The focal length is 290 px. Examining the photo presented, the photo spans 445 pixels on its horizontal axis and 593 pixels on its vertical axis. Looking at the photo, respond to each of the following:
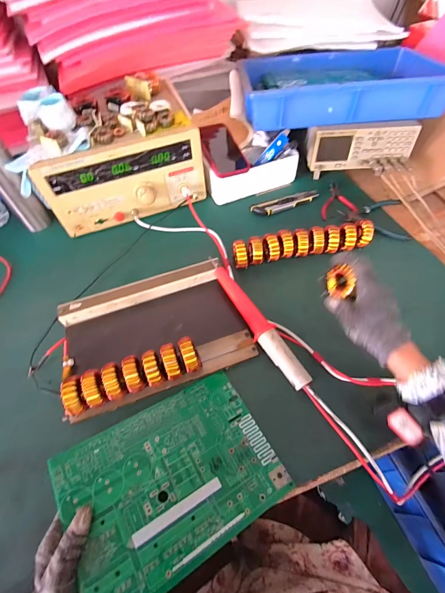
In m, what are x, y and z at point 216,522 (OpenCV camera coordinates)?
(-0.007, 0.264, 0.344)

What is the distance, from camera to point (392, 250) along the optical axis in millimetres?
617

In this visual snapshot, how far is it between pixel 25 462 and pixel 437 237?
79.9 cm

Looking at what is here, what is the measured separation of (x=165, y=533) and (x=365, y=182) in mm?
784

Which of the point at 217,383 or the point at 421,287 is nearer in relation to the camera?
the point at 217,383

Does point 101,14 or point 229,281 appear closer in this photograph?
point 229,281

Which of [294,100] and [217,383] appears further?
[294,100]

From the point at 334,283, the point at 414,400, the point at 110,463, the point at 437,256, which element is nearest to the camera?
the point at 414,400

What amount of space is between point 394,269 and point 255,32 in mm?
633

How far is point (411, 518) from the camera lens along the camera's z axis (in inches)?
32.63

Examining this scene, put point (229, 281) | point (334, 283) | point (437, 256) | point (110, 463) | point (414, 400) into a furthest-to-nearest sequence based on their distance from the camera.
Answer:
point (437, 256), point (229, 281), point (334, 283), point (110, 463), point (414, 400)

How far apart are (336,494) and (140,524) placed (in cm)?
85.4

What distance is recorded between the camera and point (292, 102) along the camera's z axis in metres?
0.58

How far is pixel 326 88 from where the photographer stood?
1.845 feet

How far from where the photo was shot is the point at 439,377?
32.6cm

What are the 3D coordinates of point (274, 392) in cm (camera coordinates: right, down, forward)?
(8.0, 14.8, 45.2)

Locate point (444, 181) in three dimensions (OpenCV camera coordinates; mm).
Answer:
(467, -242, 619)

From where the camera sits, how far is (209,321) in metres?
0.52

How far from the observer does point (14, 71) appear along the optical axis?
662 millimetres

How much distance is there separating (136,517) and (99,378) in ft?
0.56

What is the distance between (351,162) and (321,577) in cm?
74.4

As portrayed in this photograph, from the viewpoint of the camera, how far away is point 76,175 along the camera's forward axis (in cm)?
54.4

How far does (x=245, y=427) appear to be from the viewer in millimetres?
418
